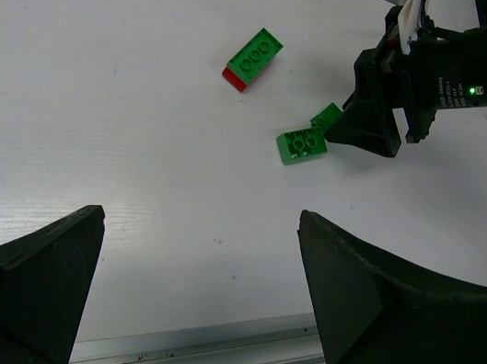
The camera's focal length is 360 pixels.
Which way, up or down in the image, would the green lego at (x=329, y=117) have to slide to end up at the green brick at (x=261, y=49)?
Up
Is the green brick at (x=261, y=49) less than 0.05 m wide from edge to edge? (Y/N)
Y
